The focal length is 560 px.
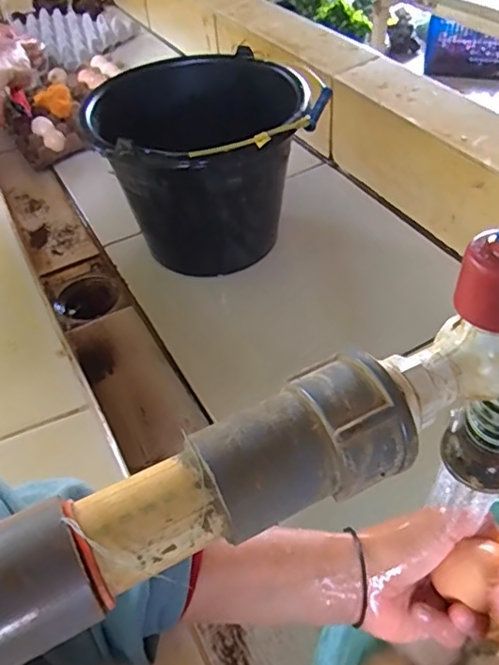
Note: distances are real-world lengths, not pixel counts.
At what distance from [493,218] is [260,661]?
0.523 metres

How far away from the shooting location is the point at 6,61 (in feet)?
3.019

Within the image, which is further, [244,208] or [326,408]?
[244,208]

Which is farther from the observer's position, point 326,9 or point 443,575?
point 326,9

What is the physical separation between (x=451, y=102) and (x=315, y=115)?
10.13 inches

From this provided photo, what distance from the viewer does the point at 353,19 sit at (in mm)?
2474

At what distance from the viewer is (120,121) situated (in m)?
0.701

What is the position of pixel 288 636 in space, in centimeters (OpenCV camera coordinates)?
(3.2, 24.7, 44.9)

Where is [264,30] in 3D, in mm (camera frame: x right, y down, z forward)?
(27, -530, 979)

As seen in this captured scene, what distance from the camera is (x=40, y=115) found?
3.383 ft

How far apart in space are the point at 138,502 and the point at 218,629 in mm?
374

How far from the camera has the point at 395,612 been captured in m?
0.309

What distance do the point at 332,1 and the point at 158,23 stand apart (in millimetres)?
1471

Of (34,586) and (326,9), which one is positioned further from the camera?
(326,9)

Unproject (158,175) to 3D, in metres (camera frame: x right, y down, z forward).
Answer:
(-0.099, -0.171, 0.606)

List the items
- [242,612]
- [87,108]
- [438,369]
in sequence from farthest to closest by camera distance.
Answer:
[87,108], [242,612], [438,369]

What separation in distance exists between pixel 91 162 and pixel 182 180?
431mm

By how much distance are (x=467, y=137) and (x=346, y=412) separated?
2.097 ft

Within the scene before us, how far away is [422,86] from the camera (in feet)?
2.506

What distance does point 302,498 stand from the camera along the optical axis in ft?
0.499

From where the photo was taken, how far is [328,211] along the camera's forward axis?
85.5cm

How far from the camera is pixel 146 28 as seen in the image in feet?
4.450

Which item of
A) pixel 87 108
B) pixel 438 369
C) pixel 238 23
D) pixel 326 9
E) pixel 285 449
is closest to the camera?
pixel 285 449
